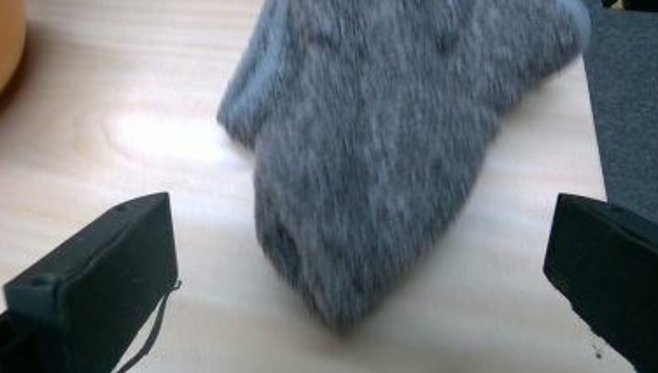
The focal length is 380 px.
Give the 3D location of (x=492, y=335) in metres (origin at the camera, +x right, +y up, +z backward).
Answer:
(0.054, -0.049, -0.127)

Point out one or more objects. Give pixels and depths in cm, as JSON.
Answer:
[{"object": "grey knitted cloth", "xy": [392, 133], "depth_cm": 11.5}]

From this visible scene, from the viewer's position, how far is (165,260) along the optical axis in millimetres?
81

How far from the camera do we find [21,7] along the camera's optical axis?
0.555 ft

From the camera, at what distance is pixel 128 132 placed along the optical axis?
168 millimetres

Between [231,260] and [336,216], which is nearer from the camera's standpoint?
[336,216]

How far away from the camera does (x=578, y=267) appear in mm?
77

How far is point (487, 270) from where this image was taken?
5.36 inches

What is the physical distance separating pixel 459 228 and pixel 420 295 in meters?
0.030

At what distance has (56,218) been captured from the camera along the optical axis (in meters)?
0.151

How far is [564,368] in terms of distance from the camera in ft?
0.397

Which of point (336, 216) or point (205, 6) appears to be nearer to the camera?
point (336, 216)

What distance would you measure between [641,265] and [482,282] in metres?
0.073

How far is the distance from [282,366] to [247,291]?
2.8 centimetres

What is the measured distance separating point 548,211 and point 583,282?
77 millimetres

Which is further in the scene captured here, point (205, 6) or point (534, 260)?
point (205, 6)

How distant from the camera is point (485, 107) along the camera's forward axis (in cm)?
13.3

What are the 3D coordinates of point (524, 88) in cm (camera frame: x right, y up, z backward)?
(7.3, 3.7, -14.2)
